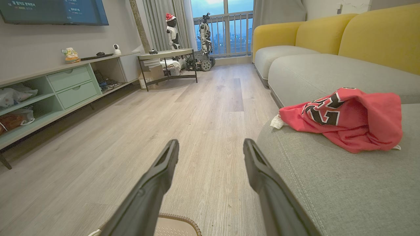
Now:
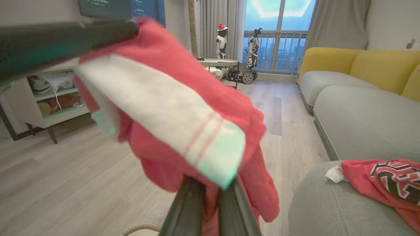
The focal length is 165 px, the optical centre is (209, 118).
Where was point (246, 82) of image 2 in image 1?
[205, 69]
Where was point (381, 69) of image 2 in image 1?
[318, 36]
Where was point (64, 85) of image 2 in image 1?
[3, 104]
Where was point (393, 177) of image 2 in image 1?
[314, 108]
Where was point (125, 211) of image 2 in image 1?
[102, 213]
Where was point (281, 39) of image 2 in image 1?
[230, 22]
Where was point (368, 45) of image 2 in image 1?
[307, 16]
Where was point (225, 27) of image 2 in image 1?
[173, 16]
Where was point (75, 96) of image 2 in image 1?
[21, 114]
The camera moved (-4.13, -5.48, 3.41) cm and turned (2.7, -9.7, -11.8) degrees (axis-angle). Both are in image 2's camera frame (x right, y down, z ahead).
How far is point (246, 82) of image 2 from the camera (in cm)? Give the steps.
In image 1: (205, 69)
Lens distortion: small
With the camera's turn undone = (205, 69) rotated by (-2.7, 9.7, 11.8) degrees = (242, 80)
Parallax in x = 242 - 246 = -4 px, too small to triangulate
Depth by eye: about 320.6 cm
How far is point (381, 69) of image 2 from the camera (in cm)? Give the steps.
In image 1: (318, 36)
Lens distortion: too large to triangulate
Depth by eye: about 154.0 cm
